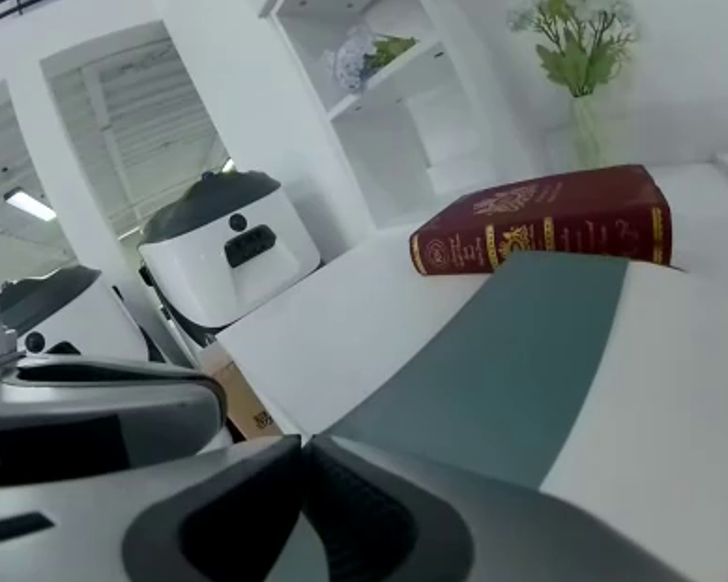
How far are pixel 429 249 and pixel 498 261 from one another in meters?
0.068

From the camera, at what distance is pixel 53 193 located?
830mm

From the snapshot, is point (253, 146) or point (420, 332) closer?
point (420, 332)

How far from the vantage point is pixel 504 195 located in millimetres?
301

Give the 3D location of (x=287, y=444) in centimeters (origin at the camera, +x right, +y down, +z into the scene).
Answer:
(-2.7, 5.7, 9.4)

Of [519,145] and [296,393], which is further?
[519,145]

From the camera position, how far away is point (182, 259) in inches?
27.03

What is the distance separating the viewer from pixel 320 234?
118.7 centimetres

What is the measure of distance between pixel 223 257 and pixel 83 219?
100.7 cm

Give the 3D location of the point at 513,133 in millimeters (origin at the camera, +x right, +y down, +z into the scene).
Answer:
(220, -222, 367)

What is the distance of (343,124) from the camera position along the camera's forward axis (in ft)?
1.639

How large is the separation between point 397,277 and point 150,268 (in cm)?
84.3

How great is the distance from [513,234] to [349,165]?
0.380 m

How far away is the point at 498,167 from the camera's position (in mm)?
341

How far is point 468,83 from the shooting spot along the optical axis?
0.302 meters

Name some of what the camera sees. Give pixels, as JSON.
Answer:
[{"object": "cover", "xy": [508, 365]}]

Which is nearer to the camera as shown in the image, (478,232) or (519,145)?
(478,232)

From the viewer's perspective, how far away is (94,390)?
6.1cm
